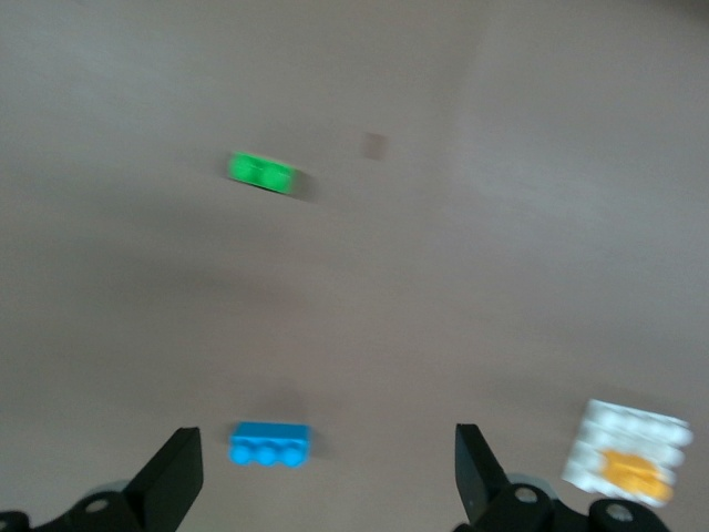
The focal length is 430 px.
From where this photo was taken, how far away is the spot at pixel (261, 364), in centimeters?
~56.9 cm
Work out how far the spot at pixel (450, 444) is from the camera's viewpoint. (Unit: centimeters)
~59.3 cm
So how far away from us is the spot at pixel (504, 316) in this picture, in centimeters?
~55.9 cm
How long would a straight line from the spot at pixel (110, 99) to the spot at pixel (504, 316) be, in centimeters?
~55.5 cm
Work out how far the spot at pixel (110, 99) is from the camera's viewpoint. (Unit: centimeters)
~50.6 cm
Check whether the distance from the camera to the spot at pixel (659, 451) is below 100 cm. (yes/no)
yes
